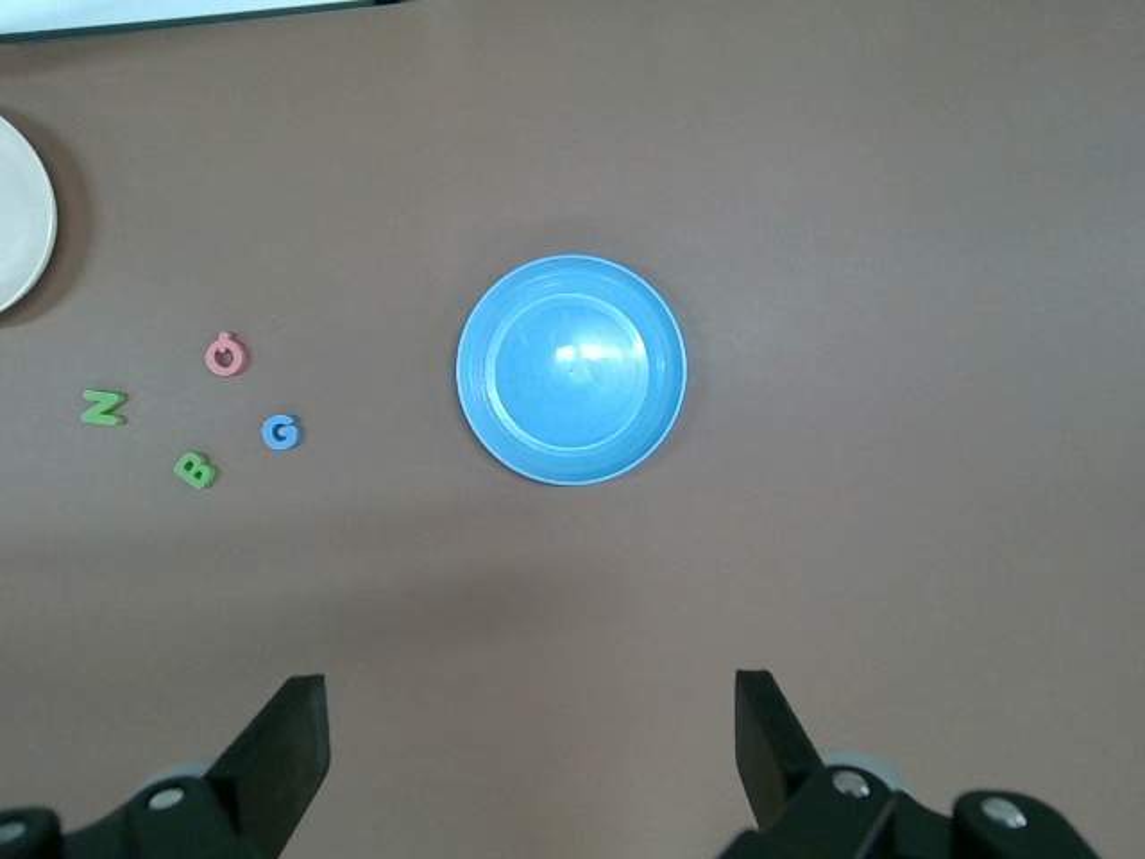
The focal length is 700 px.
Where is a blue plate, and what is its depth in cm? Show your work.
Pixel: (569, 353)
Endpoints: (457, 370), (686, 370)
Size in pixels = 686 − 457 = 229 px
Actual size ≈ 19.8 cm
Distance = focal length × actual size ÷ size in pixels = 700 × 19.8 ÷ 229 = 60.5 cm
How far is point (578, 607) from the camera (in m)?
0.630
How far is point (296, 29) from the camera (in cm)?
61.0
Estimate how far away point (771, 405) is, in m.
0.621
